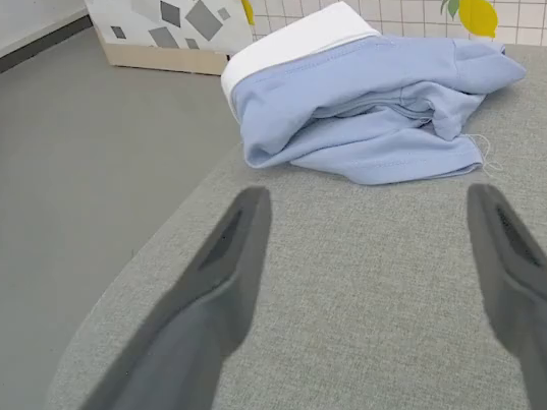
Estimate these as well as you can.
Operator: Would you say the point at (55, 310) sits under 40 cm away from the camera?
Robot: nope
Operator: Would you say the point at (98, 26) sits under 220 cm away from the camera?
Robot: yep
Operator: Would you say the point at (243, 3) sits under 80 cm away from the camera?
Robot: nope
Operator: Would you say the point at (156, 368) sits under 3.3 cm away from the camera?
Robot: nope
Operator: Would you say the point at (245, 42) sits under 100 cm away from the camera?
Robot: nope
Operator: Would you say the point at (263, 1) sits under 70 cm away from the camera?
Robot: nope
